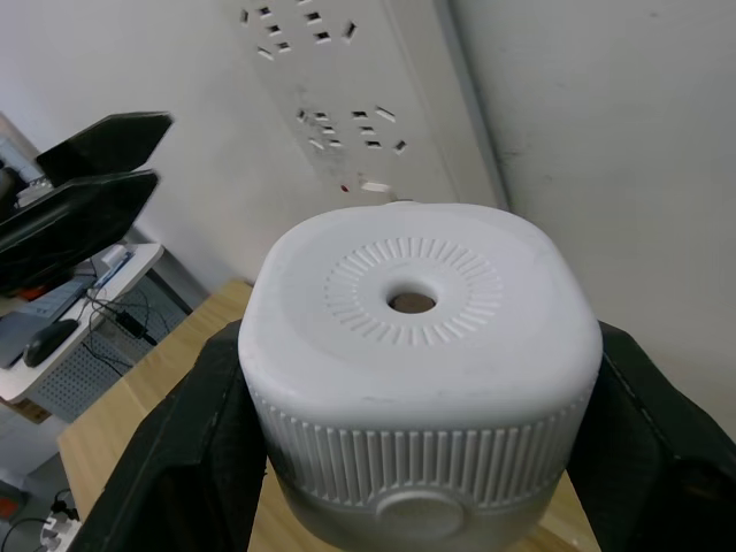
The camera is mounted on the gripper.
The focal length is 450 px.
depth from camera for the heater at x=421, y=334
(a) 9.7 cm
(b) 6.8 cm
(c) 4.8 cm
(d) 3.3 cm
b
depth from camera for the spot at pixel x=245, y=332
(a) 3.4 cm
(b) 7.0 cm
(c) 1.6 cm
b
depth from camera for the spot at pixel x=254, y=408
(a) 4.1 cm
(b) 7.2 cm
b
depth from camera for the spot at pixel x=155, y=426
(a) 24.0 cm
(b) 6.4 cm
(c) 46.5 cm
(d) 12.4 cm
b
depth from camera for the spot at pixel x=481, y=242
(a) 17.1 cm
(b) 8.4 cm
b
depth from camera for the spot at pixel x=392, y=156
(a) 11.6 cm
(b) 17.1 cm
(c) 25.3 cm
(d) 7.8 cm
b
